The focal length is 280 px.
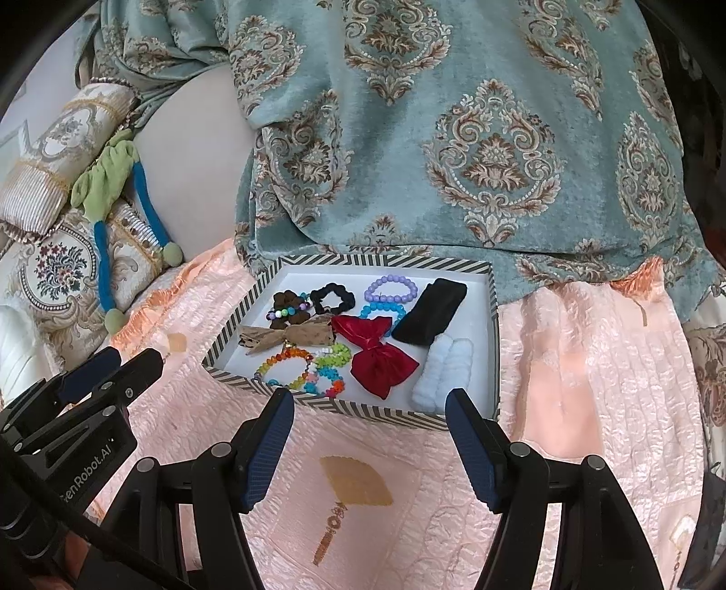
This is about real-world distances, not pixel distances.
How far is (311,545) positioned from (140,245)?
848mm

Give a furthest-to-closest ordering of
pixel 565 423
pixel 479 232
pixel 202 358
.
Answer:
pixel 479 232 > pixel 202 358 > pixel 565 423

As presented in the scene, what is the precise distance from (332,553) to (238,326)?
0.306 metres

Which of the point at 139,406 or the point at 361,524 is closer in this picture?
the point at 361,524

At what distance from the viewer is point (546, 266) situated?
0.338 metres

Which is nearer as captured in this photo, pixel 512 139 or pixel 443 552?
pixel 443 552

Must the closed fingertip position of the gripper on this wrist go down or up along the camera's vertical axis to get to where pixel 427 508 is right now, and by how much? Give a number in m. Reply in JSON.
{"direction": "down", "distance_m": 0.116}

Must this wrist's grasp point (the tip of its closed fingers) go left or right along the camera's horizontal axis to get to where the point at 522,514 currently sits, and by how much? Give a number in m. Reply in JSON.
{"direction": "right", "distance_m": 0.037}

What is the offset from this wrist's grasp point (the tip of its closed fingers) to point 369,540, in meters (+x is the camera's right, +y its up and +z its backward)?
(0.002, -0.138, -0.044)

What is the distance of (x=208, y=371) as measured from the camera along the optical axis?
30.7cm

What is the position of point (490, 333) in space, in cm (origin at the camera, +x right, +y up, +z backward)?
(14.2, -1.3, -29.5)

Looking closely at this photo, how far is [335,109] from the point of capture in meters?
0.382

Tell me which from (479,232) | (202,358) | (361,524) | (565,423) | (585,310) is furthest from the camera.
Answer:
(479,232)

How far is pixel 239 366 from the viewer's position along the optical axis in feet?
1.081

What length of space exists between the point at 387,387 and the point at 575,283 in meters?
0.302

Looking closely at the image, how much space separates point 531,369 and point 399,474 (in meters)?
0.166

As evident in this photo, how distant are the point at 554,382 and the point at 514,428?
0.209ft

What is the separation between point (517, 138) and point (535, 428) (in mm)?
384

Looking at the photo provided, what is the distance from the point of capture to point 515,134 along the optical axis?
0.298 meters

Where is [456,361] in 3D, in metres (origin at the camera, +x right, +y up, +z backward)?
(0.084, -0.036, -0.247)

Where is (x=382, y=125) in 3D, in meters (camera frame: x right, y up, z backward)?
(0.026, 0.304, -0.353)

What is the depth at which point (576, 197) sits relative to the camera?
295 mm

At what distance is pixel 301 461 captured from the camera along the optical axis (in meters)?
0.236

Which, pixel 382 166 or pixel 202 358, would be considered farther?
pixel 382 166

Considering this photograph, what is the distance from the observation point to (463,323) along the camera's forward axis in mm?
327

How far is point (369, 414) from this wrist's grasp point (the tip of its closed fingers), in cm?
12.7

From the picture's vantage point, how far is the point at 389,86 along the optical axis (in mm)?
311
